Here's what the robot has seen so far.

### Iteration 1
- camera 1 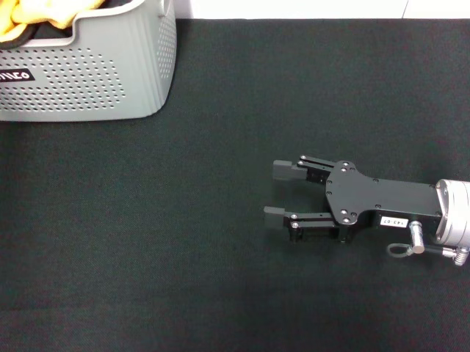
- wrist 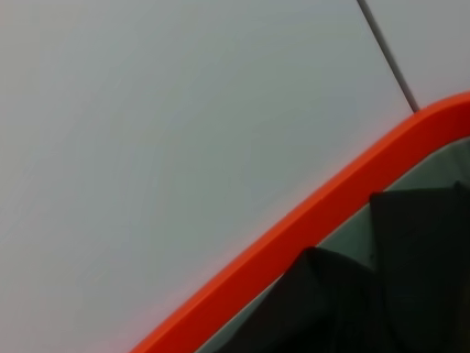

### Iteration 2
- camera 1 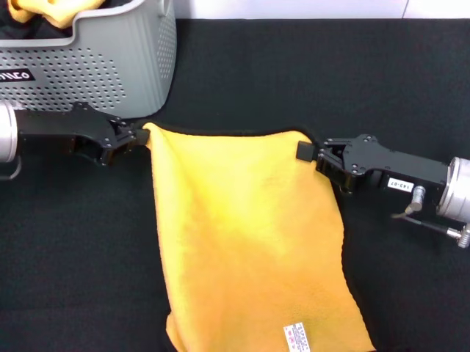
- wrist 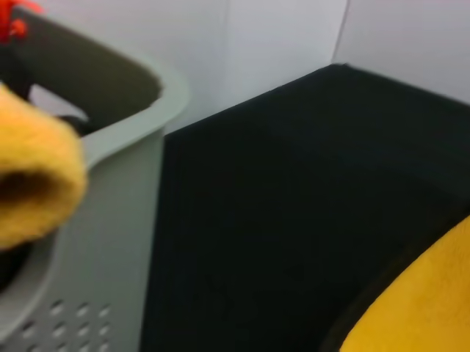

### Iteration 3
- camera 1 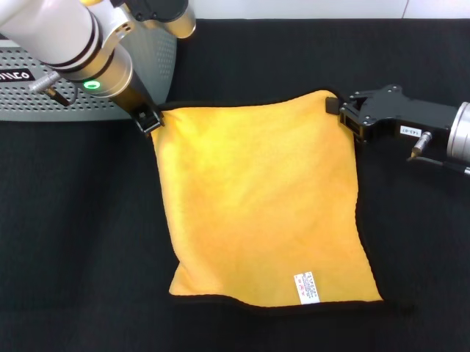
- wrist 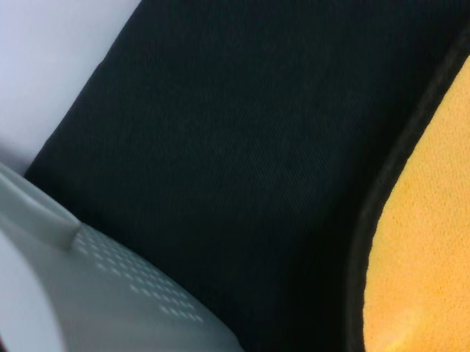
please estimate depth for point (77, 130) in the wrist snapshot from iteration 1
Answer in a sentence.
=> The distance from the camera to point (77, 130) in the wrist snapshot from iteration 1 is 32.3 centimetres.
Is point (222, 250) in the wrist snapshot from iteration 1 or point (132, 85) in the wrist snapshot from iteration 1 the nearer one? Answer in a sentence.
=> Of point (222, 250) in the wrist snapshot from iteration 1 and point (132, 85) in the wrist snapshot from iteration 1, nearest the camera position is point (132, 85) in the wrist snapshot from iteration 1.
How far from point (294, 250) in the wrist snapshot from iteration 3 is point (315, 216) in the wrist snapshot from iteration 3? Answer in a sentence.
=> The distance from point (315, 216) in the wrist snapshot from iteration 3 to point (294, 250) in the wrist snapshot from iteration 3 is 2.1 centimetres.
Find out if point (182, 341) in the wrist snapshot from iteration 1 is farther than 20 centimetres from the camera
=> yes
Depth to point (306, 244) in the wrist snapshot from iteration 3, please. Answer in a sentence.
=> The range from the camera to point (306, 244) in the wrist snapshot from iteration 3 is 23.6 centimetres.
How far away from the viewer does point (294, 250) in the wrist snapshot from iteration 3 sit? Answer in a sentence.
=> The estimated depth of point (294, 250) in the wrist snapshot from iteration 3 from the camera is 23.6 centimetres.
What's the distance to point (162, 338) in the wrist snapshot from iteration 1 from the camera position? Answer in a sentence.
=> The z-distance from the camera to point (162, 338) in the wrist snapshot from iteration 1 is 37.2 centimetres.
